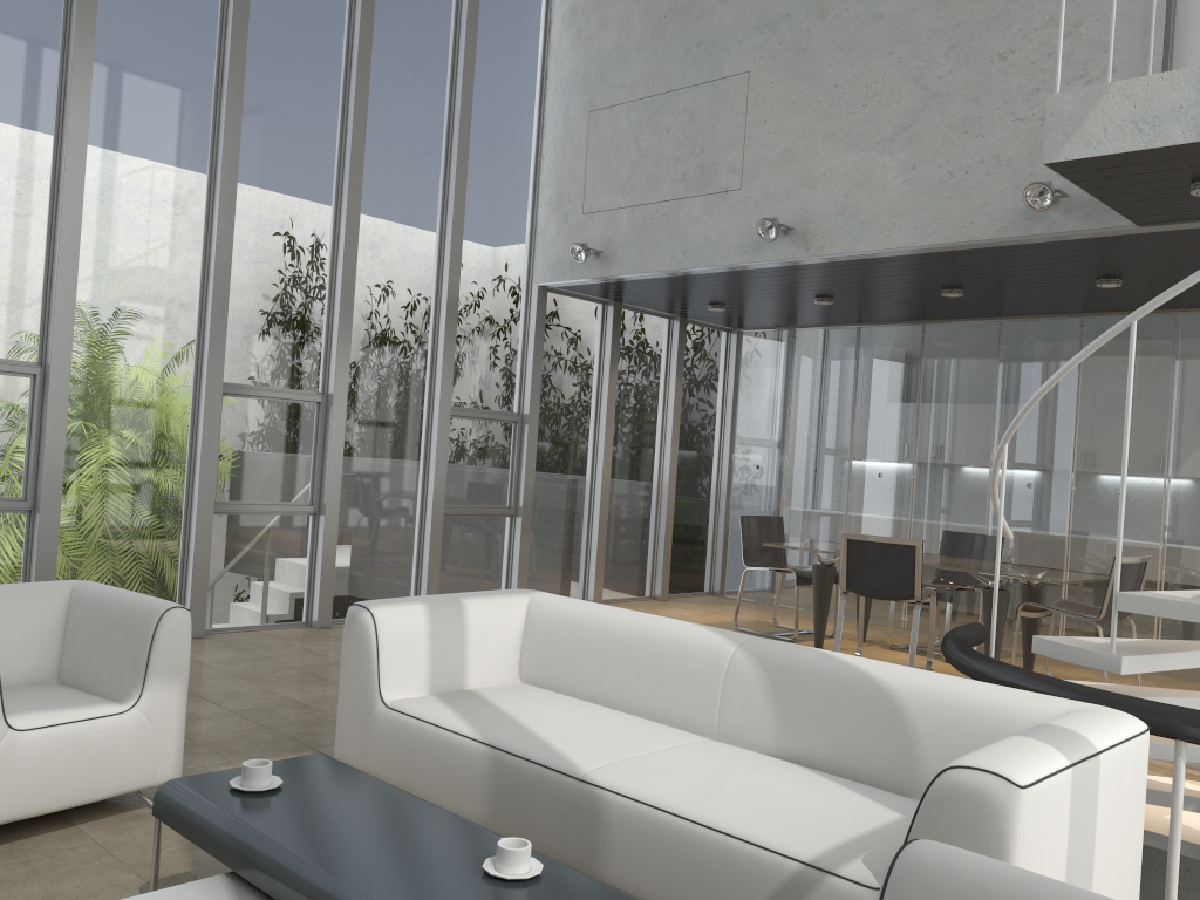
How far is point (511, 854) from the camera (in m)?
2.264
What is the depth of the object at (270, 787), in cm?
272.0
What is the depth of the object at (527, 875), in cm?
228.5
